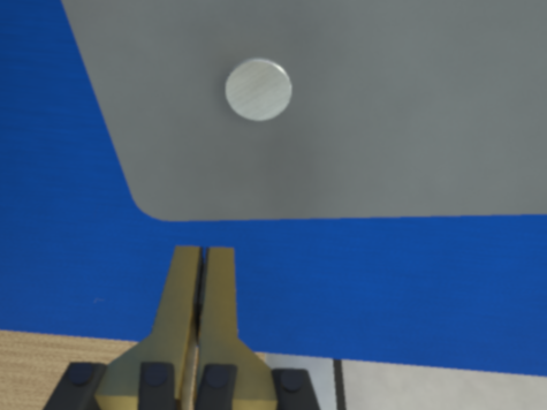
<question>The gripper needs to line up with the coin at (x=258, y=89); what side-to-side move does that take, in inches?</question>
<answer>right 0.6 in</answer>
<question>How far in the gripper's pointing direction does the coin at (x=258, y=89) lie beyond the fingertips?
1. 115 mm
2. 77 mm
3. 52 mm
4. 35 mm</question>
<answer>3.</answer>
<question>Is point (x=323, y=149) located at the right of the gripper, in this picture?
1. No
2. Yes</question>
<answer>2.</answer>
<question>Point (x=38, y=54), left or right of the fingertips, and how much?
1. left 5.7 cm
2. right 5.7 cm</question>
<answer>1.</answer>
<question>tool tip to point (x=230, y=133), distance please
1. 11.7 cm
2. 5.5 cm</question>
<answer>2.</answer>
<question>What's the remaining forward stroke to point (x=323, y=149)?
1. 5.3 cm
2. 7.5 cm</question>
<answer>1.</answer>
